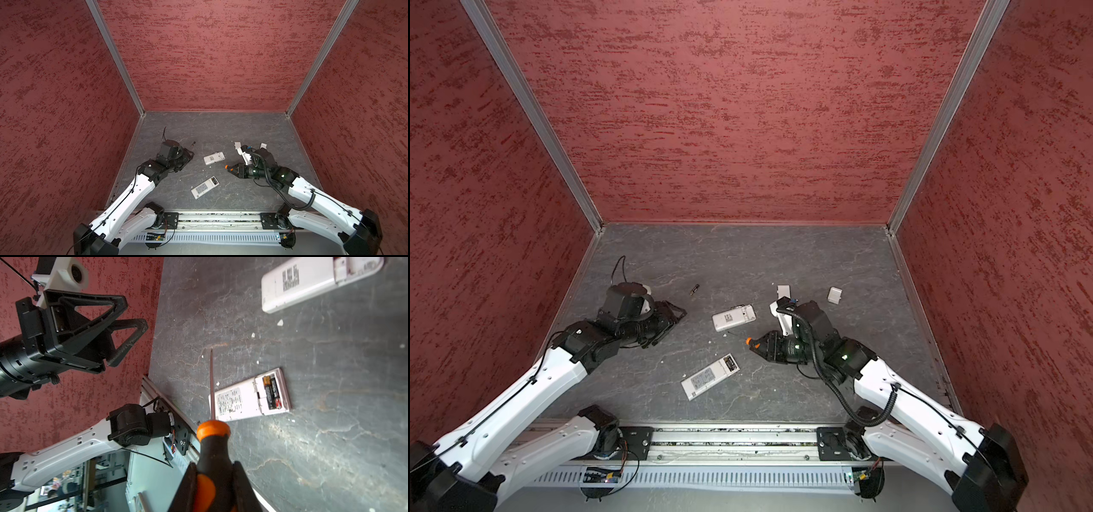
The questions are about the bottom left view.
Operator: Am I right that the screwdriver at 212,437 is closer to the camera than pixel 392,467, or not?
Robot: Yes.
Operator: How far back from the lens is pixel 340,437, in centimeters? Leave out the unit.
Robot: 18.3
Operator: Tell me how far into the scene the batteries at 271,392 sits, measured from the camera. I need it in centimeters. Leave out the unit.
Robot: 23.5
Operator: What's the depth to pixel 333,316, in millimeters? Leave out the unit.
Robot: 185
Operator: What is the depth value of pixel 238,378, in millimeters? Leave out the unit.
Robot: 302
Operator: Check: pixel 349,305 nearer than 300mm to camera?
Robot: Yes.
